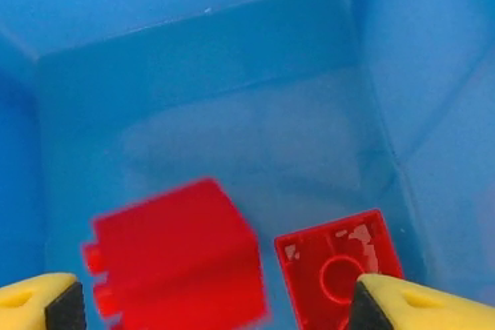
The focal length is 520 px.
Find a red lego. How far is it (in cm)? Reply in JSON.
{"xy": [178, 258], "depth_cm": 13.5}
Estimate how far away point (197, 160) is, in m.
0.189
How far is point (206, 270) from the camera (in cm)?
13.5
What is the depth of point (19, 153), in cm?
18.8
